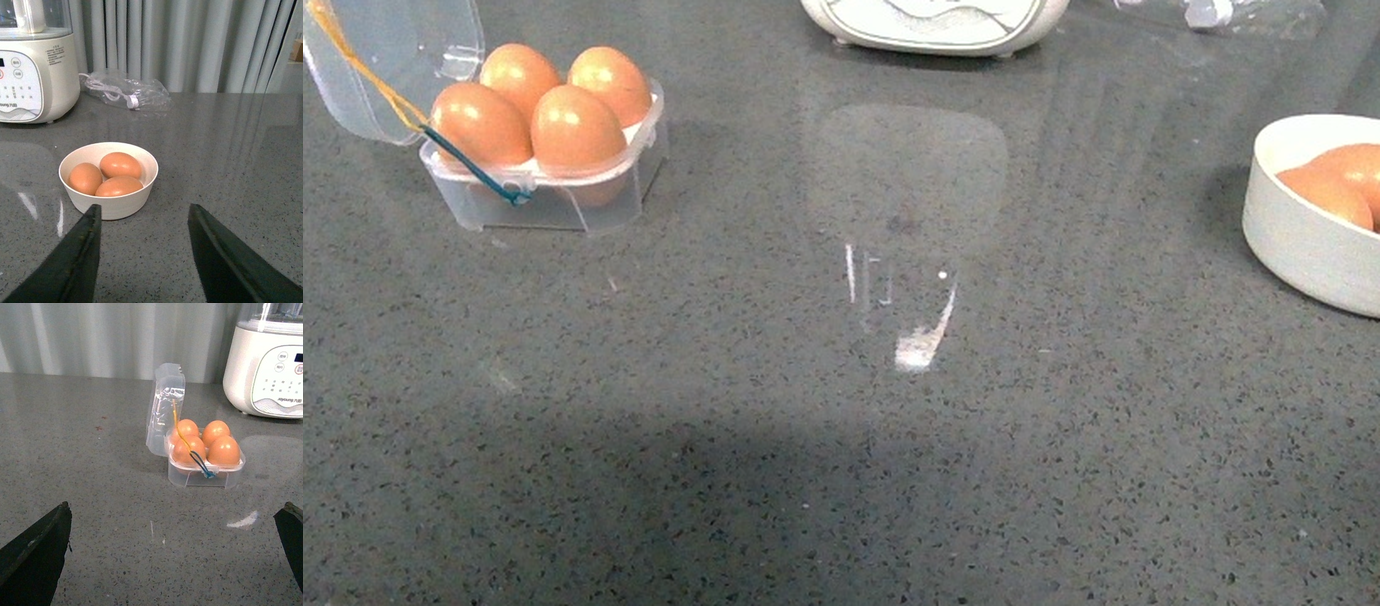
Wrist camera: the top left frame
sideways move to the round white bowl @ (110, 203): 1.8cm to the left.
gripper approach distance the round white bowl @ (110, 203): 12.3cm.
